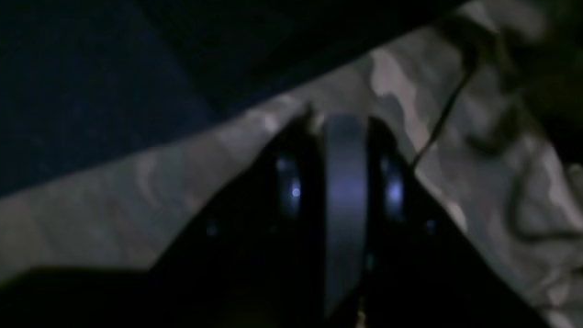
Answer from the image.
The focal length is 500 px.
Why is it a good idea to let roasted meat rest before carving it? Resting lets the juices settle back through the meat, so less runs out when you cut it.
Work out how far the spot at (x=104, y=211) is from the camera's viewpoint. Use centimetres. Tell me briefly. 18.9 centimetres.
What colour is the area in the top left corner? It is a very dark navy blue, close to black.
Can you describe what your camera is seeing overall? The view is very dim and blurry, with a dark blue area at the upper left and a mottled greyish surface crossing the scene. A large black shape fills the lower middle, with a paler grey-blue vertical strip and a few small glints on it. There isn't enough light to say for sure what the objects are.
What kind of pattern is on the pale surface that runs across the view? It has a blotchy, mottled pattern of lighter and darker patches.
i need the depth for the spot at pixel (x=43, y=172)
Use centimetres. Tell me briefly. 19.4 centimetres, roughly.
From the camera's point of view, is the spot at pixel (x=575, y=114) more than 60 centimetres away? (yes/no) no
